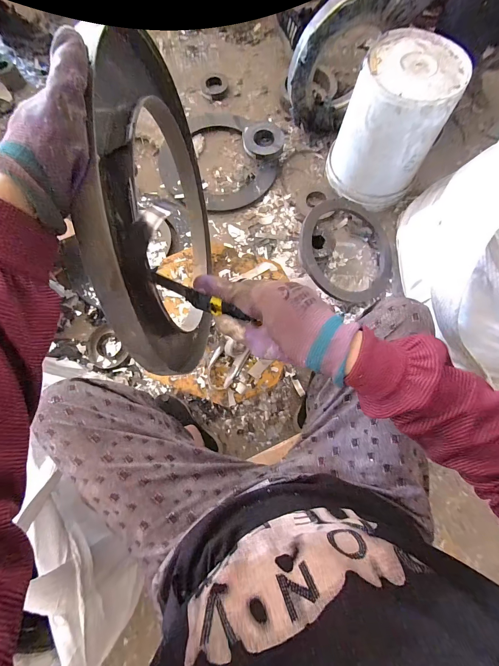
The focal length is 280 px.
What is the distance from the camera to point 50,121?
0.644ft

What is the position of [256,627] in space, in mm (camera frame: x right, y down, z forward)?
(5, 197, 189)

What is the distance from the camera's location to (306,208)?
104.8 centimetres

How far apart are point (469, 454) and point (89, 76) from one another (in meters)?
0.44

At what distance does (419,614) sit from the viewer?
0.17 meters

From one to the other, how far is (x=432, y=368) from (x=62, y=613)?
59.8cm

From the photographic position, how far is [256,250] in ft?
3.31

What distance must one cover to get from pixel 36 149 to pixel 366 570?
0.38 metres

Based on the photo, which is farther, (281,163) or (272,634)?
(281,163)

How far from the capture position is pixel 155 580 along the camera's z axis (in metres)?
0.39

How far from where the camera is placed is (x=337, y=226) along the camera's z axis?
3.366 ft

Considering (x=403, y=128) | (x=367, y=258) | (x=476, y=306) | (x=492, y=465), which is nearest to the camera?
(x=492, y=465)

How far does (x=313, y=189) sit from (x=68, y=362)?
1.05m

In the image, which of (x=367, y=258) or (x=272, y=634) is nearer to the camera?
(x=272, y=634)

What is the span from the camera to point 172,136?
464mm

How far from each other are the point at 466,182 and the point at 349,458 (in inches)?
28.53

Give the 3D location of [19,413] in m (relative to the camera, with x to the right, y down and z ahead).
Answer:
(-0.159, 0.055, 0.195)

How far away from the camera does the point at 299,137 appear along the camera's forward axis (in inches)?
45.27

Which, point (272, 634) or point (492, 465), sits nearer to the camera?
point (272, 634)

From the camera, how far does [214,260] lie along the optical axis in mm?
696

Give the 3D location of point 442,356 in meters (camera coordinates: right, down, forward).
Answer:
(0.161, 0.020, 0.235)

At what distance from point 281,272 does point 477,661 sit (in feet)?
2.06

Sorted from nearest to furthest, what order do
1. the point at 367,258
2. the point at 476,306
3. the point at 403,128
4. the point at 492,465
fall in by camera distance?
the point at 492,465, the point at 476,306, the point at 403,128, the point at 367,258
